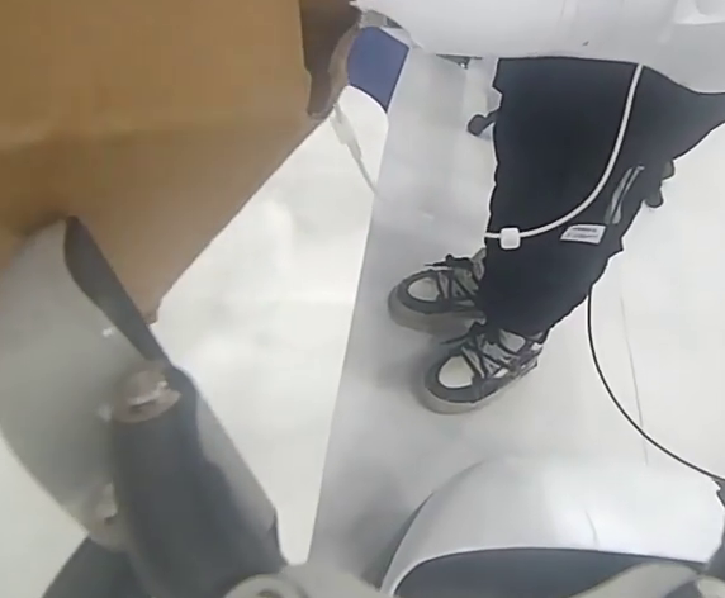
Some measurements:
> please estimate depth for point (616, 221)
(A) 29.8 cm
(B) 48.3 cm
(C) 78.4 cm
C
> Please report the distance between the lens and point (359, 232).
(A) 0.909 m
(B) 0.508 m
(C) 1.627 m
B
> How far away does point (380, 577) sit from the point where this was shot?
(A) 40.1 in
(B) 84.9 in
A
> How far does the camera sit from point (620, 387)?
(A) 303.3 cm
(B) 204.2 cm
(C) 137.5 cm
C
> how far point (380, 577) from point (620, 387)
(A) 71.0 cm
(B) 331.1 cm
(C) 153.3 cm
A
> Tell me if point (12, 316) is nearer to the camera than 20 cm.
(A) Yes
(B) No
A
